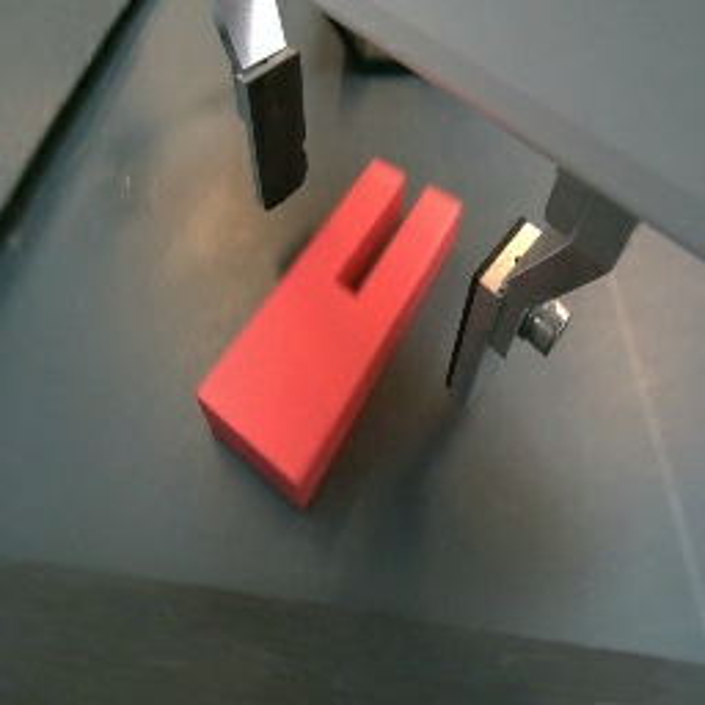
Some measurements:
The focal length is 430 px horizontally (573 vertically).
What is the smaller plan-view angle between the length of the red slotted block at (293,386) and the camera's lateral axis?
56°
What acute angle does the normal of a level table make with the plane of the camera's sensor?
55°
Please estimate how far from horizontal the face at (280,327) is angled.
1°
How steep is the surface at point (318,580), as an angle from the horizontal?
0°
